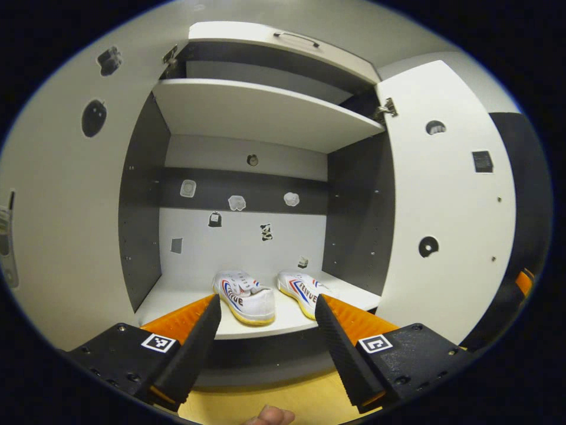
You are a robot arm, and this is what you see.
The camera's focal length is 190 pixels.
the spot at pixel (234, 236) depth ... 47.2 cm
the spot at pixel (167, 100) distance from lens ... 25.5 cm
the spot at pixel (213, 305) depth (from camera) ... 12.2 cm
